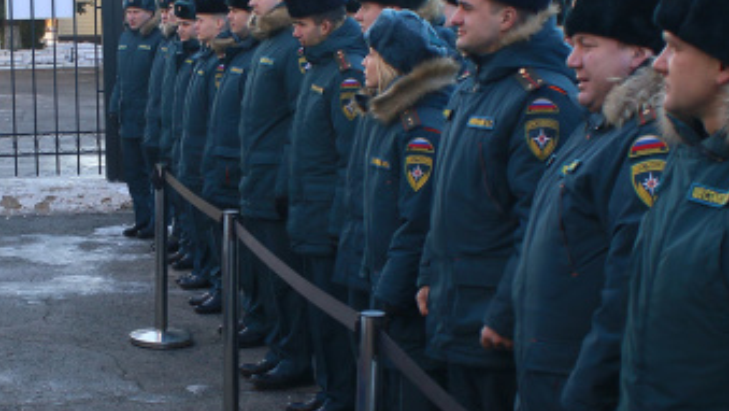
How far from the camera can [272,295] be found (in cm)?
746

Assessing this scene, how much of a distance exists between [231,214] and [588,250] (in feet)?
8.29

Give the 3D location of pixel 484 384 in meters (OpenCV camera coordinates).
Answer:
(0.37, 0.55, 4.34)

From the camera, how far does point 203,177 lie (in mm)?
8570

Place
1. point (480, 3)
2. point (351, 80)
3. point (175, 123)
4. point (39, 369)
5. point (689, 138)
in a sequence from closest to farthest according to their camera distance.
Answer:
point (689, 138)
point (480, 3)
point (351, 80)
point (39, 369)
point (175, 123)

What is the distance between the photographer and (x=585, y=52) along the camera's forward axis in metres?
3.72

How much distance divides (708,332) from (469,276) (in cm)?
162

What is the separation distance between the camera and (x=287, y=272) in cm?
511

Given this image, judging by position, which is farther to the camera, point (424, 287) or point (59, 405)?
point (59, 405)

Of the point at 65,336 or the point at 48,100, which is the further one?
the point at 48,100

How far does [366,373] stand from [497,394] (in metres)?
0.79

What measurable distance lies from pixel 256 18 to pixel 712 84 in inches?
184

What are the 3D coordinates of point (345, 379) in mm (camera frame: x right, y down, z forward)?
(-88, 796, 6365)

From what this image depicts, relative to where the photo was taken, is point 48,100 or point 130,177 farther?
point 48,100

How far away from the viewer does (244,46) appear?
7.92 meters

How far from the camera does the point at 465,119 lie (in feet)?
14.3

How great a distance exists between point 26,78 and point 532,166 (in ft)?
94.9

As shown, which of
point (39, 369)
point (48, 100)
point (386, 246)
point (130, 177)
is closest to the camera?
point (386, 246)

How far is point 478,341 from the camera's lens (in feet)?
14.1

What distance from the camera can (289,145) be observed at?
6720mm

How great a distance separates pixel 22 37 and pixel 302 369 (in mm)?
33755

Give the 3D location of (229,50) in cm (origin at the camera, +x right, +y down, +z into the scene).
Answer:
(-79, -90, 810)

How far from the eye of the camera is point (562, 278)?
3517 mm
